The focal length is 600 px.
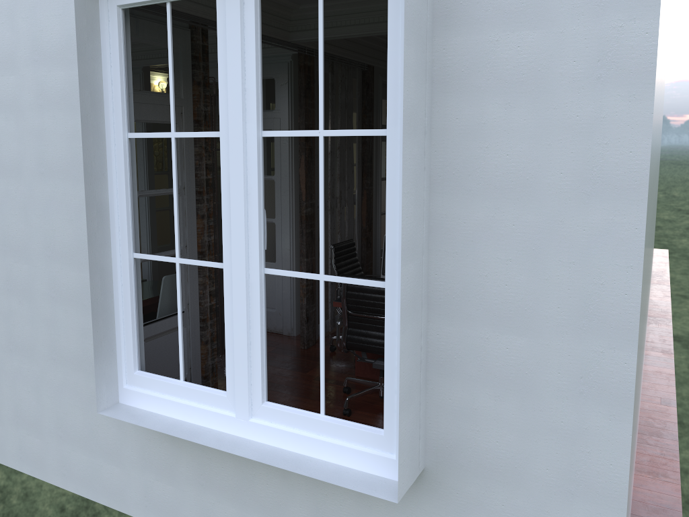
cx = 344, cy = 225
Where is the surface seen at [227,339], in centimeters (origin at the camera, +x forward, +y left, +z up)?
(251, 50, -48)

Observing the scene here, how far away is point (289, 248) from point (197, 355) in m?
1.74

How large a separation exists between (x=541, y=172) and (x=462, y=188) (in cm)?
27

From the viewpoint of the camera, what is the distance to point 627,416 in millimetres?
1918

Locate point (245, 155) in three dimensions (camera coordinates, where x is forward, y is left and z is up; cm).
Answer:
(235, 39, 27)

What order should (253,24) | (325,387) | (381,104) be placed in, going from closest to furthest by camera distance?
(253,24), (325,387), (381,104)

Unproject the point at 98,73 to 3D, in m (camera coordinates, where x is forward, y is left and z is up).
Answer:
(2.64, 1.09, 0.67)

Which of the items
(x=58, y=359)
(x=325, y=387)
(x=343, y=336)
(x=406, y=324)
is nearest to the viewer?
(x=406, y=324)

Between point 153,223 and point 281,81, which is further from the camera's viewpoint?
point 281,81

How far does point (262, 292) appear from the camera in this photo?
2.41 m

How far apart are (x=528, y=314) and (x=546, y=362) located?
0.56ft

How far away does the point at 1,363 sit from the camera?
11.5 ft

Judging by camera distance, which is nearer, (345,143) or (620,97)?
(620,97)

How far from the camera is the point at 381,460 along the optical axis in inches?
87.0

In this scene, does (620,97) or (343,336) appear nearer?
(620,97)

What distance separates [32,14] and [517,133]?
252cm

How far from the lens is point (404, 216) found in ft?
6.37

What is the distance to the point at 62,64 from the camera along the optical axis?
2.97m

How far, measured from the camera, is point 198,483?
286cm

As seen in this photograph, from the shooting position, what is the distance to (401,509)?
7.71 ft

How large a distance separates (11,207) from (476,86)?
2.65m

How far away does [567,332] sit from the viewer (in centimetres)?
198

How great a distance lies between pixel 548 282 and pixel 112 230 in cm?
192
